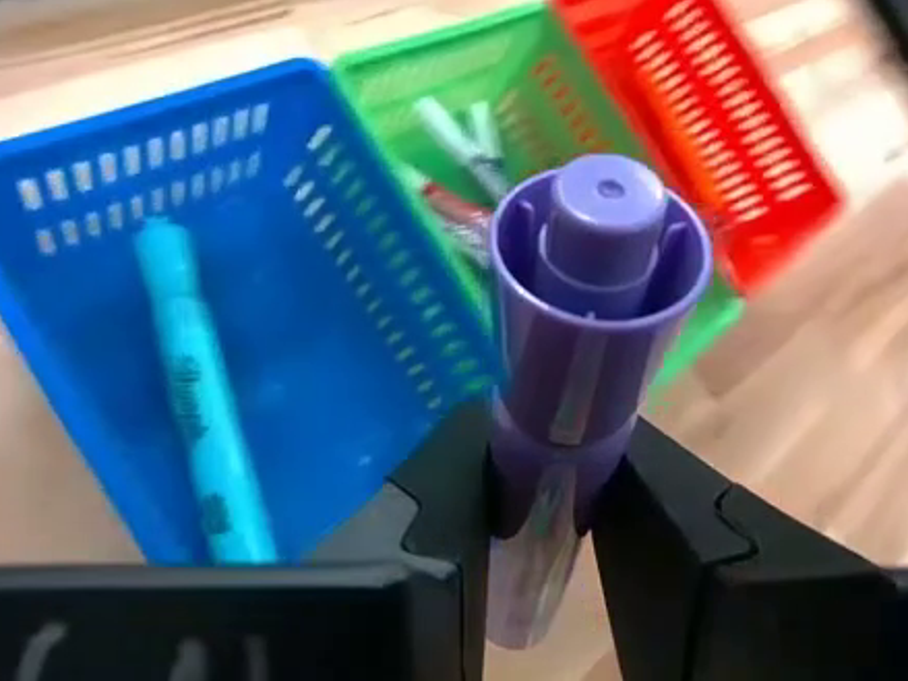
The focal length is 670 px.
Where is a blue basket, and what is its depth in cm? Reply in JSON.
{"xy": [240, 156], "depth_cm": 23.0}
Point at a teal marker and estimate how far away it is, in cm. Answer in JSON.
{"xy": [236, 518], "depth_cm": 20.0}
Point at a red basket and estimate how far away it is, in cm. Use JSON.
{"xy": [650, 23], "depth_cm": 35.6}
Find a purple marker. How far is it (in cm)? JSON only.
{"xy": [598, 239], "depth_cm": 5.3}
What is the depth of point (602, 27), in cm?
33.9
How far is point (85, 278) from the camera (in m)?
0.21
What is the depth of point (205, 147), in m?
0.21
